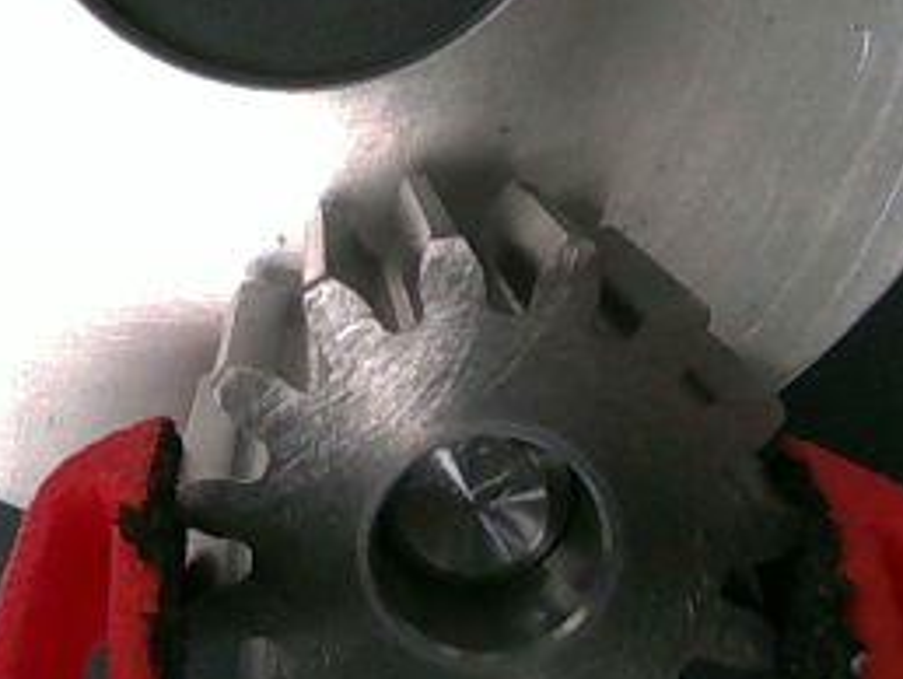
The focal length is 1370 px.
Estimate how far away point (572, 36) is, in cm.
11.9
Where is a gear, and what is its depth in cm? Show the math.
Pixel: (498, 502)
Edge pixels: (187, 490), (790, 535)
Span in the image = √((790 - 187)² + (535 - 490)²) = 605 px
Real span ≈ 4.0 cm
Depth = focal length · real span / span in the image = 1370 · 4.0 / 605 = 9.1 cm
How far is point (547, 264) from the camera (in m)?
0.092
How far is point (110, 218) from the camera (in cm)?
12.0
